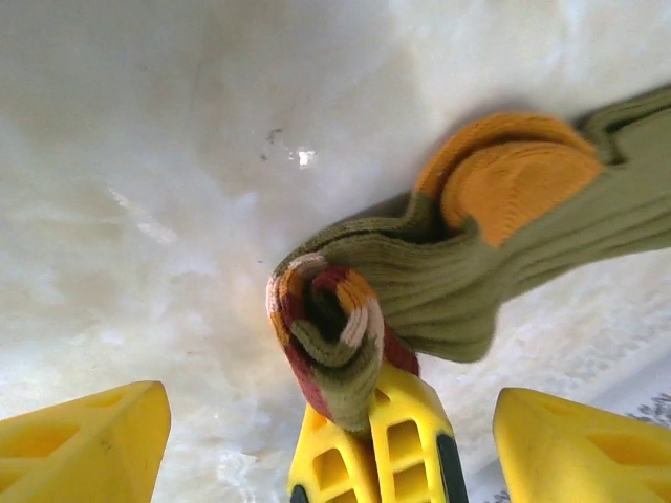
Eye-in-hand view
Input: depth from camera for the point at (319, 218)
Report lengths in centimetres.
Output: The camera is 11.5cm from the point at (319, 218).
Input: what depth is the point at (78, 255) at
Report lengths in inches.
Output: 3.6in from the camera.
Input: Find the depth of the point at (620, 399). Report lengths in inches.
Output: Its depth is about 25.8in.
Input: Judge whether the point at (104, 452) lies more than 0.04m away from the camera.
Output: Yes
